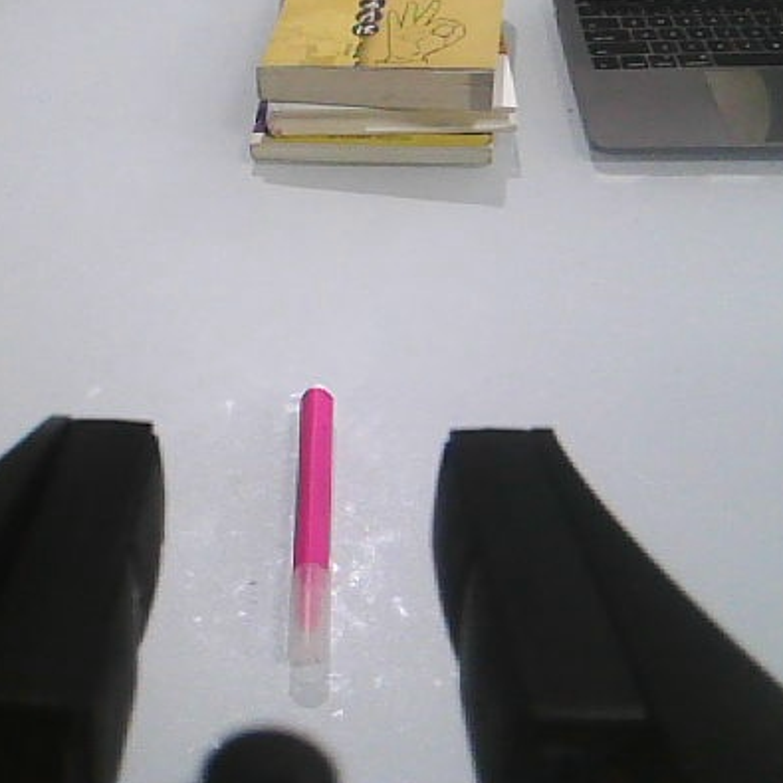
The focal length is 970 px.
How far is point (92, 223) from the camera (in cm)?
59.0
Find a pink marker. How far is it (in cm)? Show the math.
Location: (312, 548)
Edges: (308, 665), (317, 388)
Size in the image = sqrt((317 - 308)^2 + (665 - 388)^2) = 277 px
Actual size ≈ 12.6 cm
Depth = focal length * actual size / size in the image = 970 * 12.6 / 277 = 44.1 cm
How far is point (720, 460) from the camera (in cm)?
44.4
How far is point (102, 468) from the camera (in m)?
0.104
